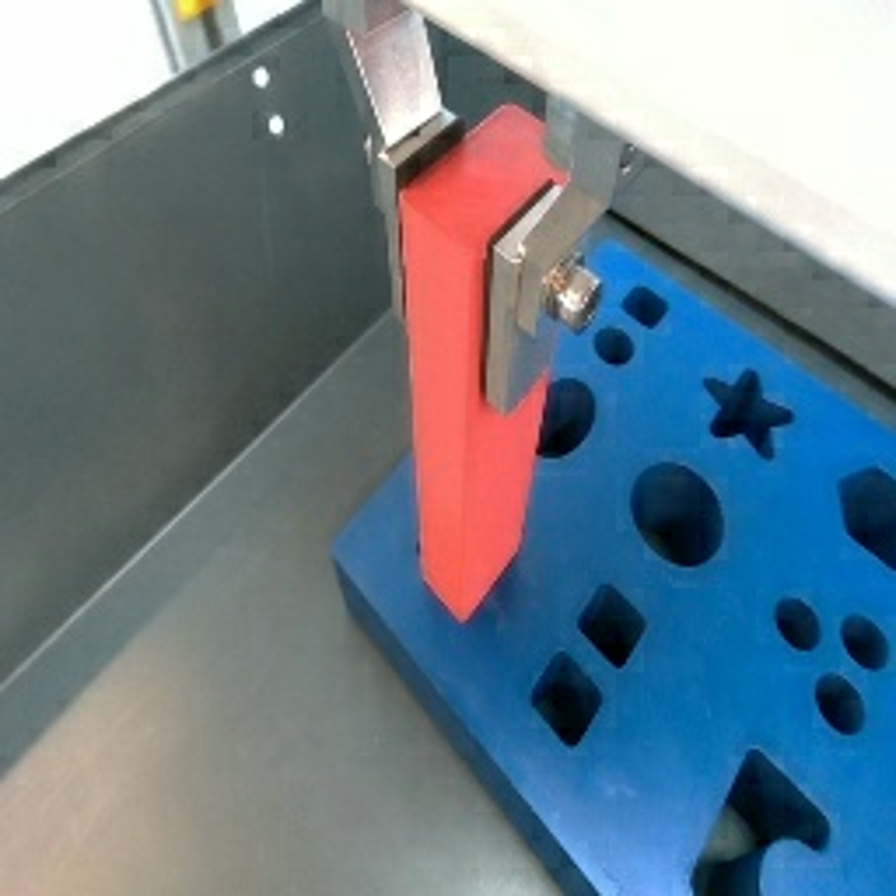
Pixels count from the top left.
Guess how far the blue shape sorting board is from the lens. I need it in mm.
About 223 mm.
